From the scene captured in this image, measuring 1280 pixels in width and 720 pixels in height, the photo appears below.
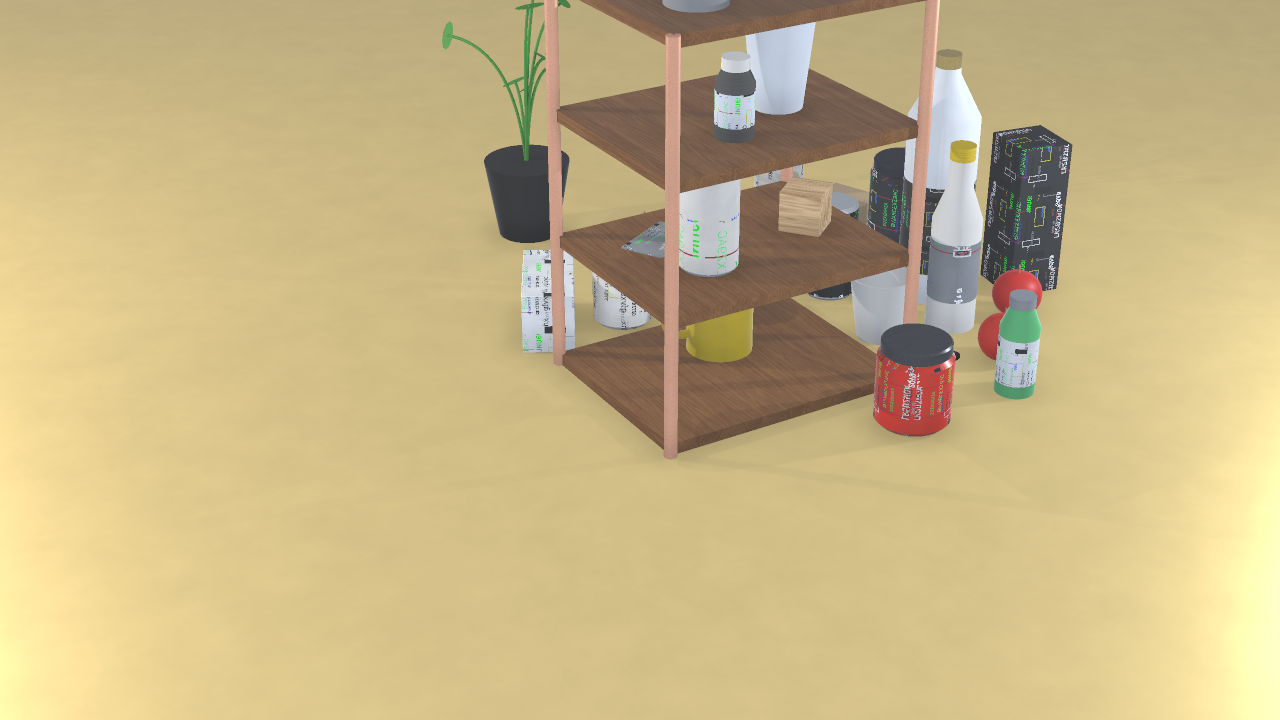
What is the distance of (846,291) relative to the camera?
233.6cm

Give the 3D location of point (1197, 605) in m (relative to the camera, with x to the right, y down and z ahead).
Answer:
(0.523, 0.230, 1.759)

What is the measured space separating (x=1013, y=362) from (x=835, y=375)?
199 mm

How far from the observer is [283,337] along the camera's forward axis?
2252mm

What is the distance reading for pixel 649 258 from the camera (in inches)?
80.99

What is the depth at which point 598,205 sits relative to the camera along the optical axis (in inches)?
102.65

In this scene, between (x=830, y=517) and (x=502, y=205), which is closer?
(x=830, y=517)

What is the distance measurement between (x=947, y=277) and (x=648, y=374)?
383 mm

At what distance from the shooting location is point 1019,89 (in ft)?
9.928

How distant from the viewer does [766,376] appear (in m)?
2.133

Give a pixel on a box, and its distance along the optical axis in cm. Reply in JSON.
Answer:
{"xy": [542, 301], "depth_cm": 218.4}

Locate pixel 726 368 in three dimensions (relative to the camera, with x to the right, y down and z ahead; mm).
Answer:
(99, 10, 2150)

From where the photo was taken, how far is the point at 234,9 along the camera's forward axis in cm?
341.5

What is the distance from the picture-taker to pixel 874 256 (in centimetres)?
206.1

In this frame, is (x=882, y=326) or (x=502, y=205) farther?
(x=502, y=205)

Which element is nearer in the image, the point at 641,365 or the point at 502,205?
the point at 641,365

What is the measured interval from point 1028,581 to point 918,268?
0.423m

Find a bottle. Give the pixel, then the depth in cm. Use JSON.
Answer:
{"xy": [955, 247], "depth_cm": 220.4}

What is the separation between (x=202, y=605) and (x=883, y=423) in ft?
2.464
